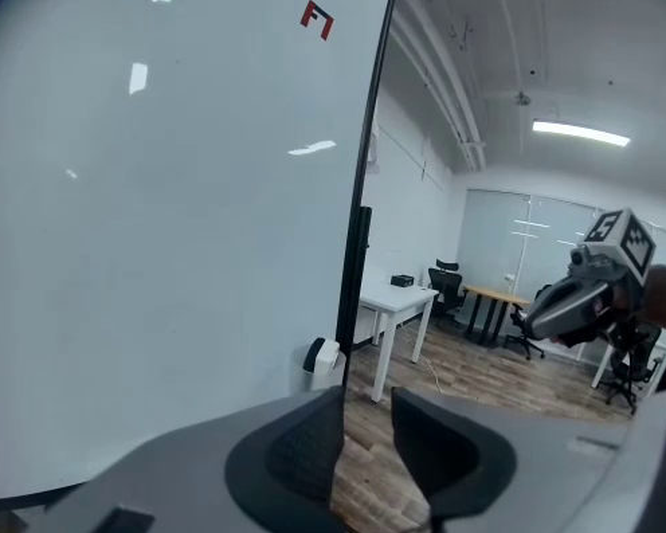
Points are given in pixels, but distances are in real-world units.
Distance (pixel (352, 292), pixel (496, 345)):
3.1 m
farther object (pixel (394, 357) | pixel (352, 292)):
Pixel (394, 357)
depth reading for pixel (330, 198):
0.3 m
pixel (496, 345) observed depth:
2.2 m
